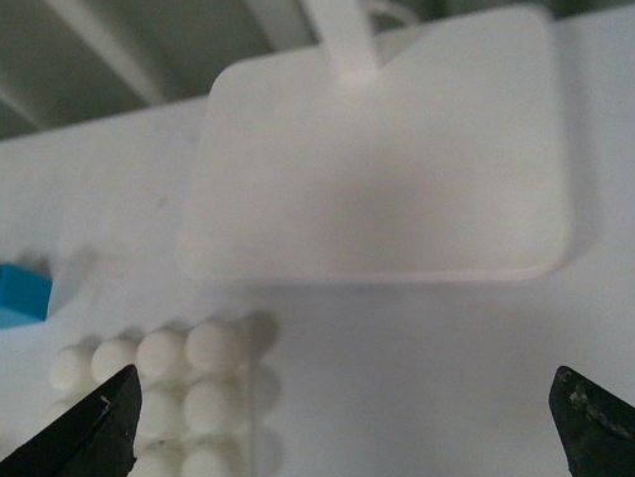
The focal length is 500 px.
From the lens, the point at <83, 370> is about 28.7 centimeters away.
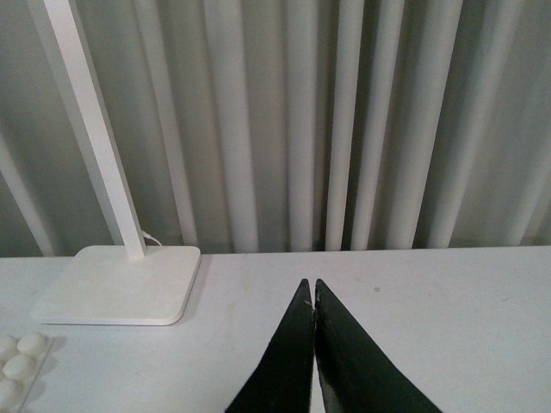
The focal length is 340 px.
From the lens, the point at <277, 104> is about 51.6 centimeters away.
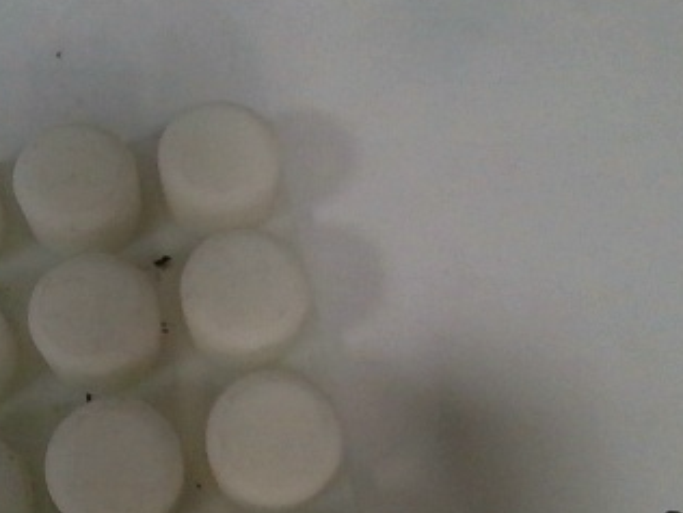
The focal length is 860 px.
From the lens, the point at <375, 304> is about 20.3 centimeters away.
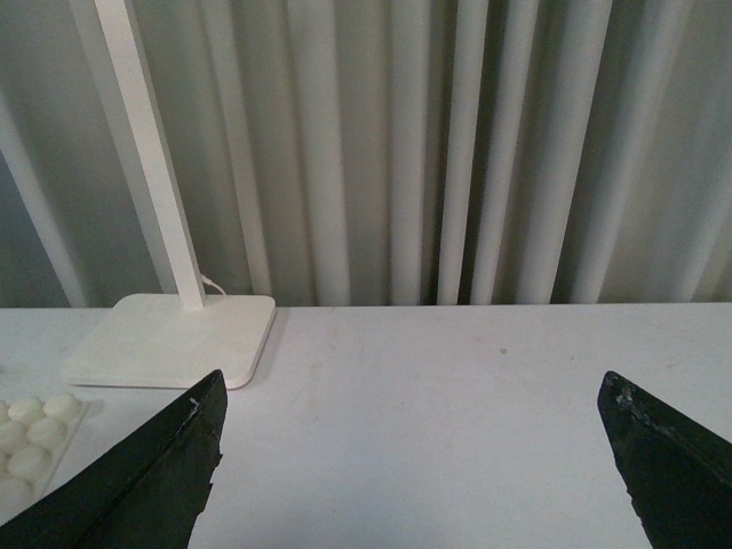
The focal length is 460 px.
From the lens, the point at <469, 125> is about 49.9 centimeters away.
